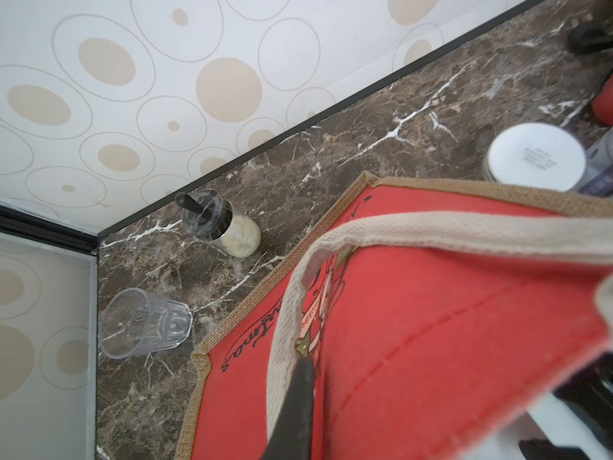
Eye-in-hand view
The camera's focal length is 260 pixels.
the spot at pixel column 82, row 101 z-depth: 0.380 m
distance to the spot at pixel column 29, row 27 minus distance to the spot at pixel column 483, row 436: 0.251 m
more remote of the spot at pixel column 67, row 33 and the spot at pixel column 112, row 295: The spot at pixel column 112, row 295
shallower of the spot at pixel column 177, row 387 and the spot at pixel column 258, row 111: The spot at pixel column 177, row 387
